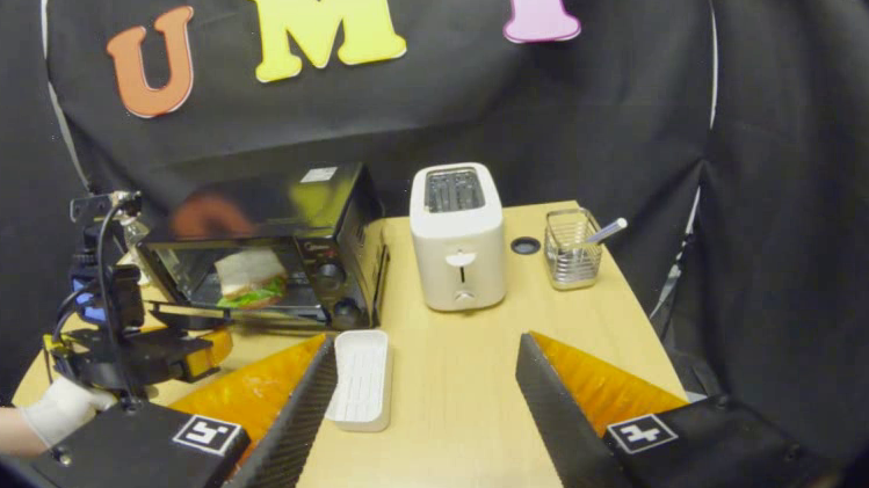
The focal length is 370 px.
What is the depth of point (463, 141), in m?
0.829
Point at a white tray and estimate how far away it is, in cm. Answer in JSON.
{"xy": [361, 380], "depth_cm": 40.6}
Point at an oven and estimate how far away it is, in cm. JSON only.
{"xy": [270, 241], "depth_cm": 42.9}
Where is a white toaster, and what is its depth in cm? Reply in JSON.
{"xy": [458, 248], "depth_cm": 47.5}
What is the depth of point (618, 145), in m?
0.795
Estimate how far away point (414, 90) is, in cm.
79.1
